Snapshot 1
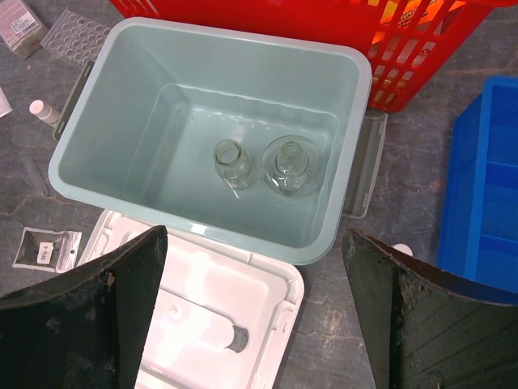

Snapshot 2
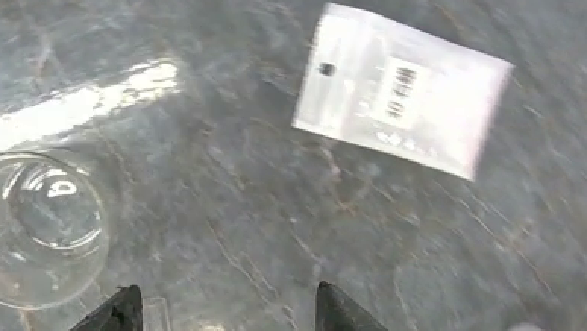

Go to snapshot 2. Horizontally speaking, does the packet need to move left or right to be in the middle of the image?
left
